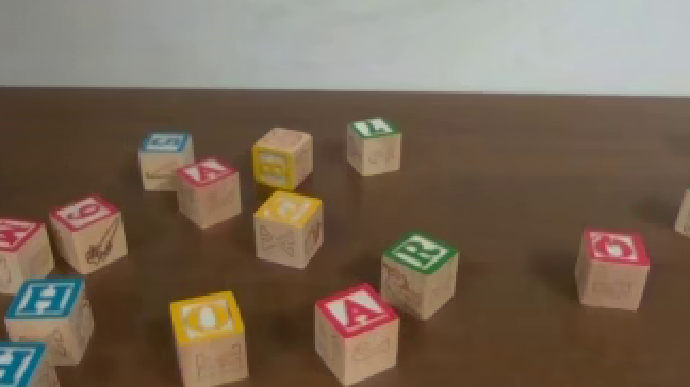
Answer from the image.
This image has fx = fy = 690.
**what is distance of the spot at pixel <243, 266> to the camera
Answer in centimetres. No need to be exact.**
40 centimetres

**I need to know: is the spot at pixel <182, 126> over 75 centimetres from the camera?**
no

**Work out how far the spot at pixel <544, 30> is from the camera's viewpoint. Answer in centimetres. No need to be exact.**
59 centimetres

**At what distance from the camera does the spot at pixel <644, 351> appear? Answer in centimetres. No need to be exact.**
34 centimetres

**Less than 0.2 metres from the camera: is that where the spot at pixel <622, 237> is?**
no

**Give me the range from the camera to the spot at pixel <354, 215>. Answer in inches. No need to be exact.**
18 inches

